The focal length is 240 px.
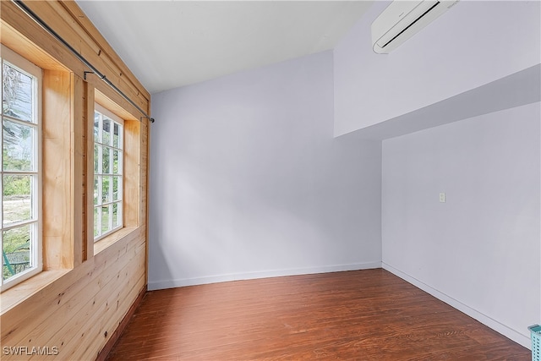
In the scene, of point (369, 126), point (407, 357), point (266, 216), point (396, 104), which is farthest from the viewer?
point (266, 216)

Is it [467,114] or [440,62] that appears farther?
[467,114]

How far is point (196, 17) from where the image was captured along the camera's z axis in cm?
185

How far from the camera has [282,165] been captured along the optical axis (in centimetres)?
343

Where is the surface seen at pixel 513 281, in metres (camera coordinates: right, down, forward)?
(2.10, 0.87, 2.09)

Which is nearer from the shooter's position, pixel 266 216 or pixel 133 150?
pixel 133 150

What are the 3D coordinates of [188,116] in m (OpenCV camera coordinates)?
(-1.06, -0.83, 3.12)

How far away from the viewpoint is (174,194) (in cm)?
309

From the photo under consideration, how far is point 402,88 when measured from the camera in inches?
88.6

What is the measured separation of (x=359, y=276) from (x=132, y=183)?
3.18 m

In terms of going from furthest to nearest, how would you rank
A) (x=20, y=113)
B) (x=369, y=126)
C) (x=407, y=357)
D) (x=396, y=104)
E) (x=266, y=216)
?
(x=266, y=216) > (x=369, y=126) > (x=396, y=104) > (x=407, y=357) > (x=20, y=113)

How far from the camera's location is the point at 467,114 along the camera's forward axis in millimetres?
2328

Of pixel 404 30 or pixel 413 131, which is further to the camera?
pixel 413 131

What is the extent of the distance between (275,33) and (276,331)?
2934mm

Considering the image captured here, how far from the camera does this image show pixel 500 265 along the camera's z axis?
220cm

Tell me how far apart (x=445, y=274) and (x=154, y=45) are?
12.2ft

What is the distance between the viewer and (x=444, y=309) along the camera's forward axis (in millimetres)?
2568

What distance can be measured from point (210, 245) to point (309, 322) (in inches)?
60.7

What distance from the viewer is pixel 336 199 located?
3615mm

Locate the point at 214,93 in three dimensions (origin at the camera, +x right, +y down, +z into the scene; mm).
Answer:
(-741, -1148, 3195)

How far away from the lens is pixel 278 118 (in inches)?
134

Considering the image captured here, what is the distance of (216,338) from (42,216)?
160 centimetres

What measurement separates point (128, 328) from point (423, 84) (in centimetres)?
337
